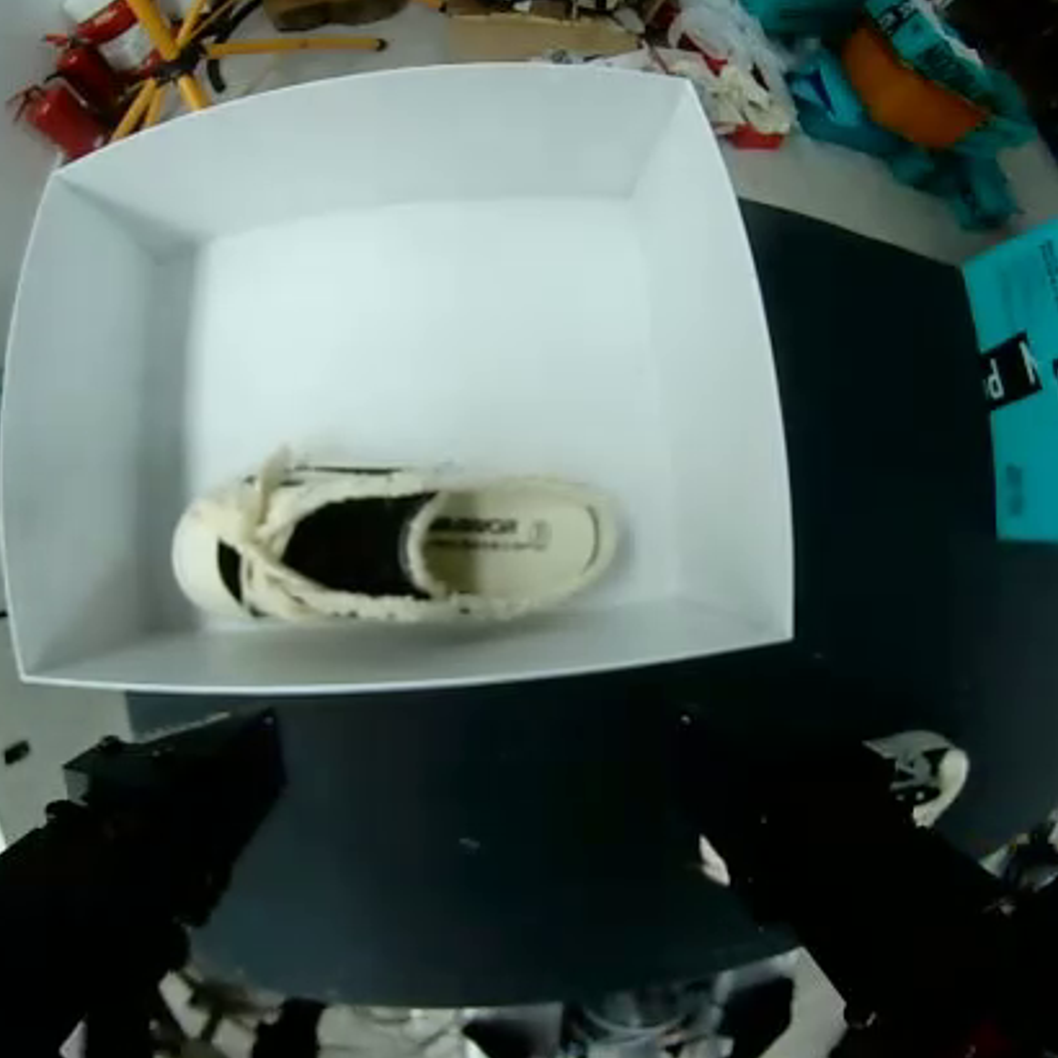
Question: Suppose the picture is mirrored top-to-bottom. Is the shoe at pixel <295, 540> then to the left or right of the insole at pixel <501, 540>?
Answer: left

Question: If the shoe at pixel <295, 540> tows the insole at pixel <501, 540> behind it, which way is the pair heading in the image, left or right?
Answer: left

